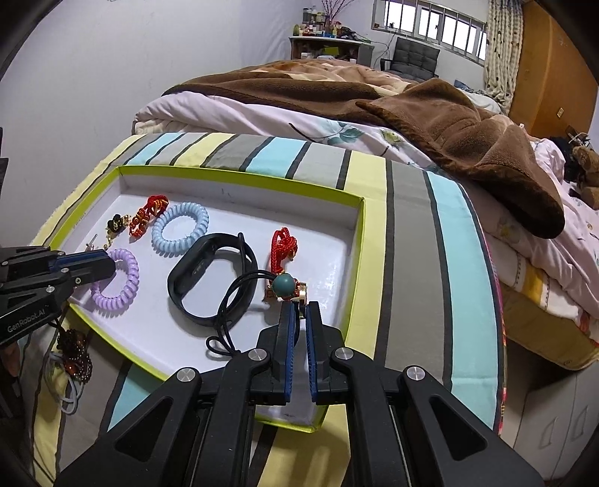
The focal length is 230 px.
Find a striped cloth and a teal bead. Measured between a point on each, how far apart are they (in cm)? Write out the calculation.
Striped cloth: at (437, 310), depth ≈ 14.1 cm
Teal bead: at (283, 284), depth ≈ 12.3 cm
Difference across the image ≈ 11.2 cm
Depth difference = 14.1 − 12.3 = 1.8 cm
Total distance = √(difference across the image² + depth difference²) = √(11.2² + 1.8²) = 11.3 cm
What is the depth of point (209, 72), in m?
1.147
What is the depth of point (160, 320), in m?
0.131
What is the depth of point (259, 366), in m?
0.071
